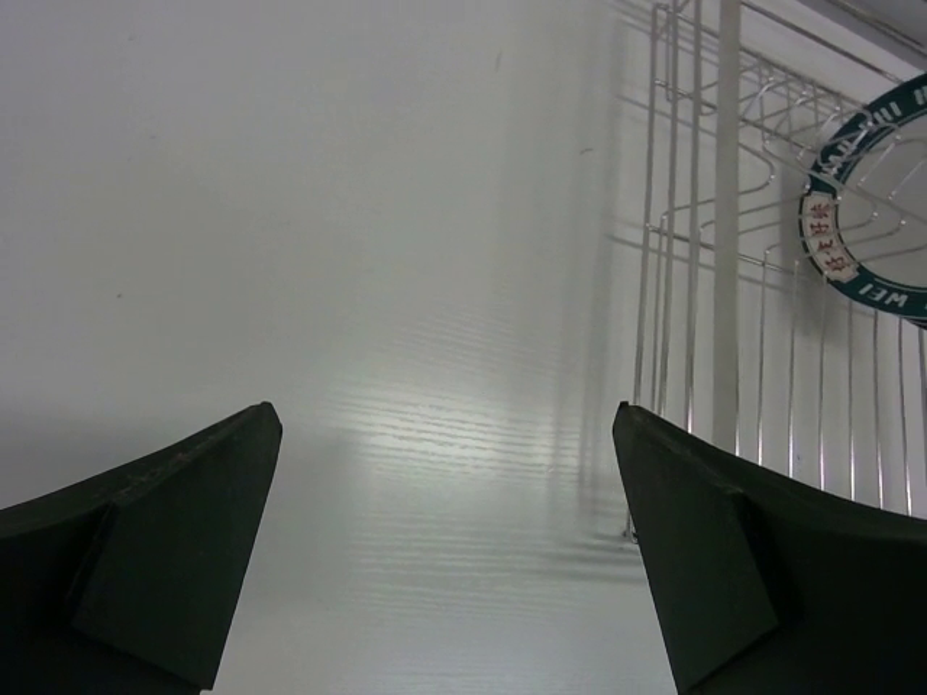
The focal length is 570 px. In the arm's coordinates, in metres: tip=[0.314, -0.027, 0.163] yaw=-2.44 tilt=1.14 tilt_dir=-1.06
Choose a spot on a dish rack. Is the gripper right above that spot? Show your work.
Dish rack: pixel (826, 380)
Going straight down, the gripper lands at: (339, 452)
Gap right in the image ≈ 0.368 m
Gap up in the image ≈ 0.059 m
Image right, in the arm's axes = (cos(yaw), sin(yaw)) = (cos(-2.44), sin(-2.44)) = (-0.764, -0.645)
Image up, in the arm's axes = (-sin(yaw), cos(yaw)) = (0.645, -0.764)
Move = gap right × image right + gap up × image up = 0.368 × (-0.764, -0.645) + 0.059 × (0.645, -0.764) = (-0.243, -0.282) m
New position = tip + move = (0.314, -0.027) + (-0.243, -0.282) = (0.071, -0.309) m
Length of the move = √((-0.243)² + (-0.282)²) = 0.372 m
Lined up (within 0.02 m)? 0.372 ≥ 0.02, so no
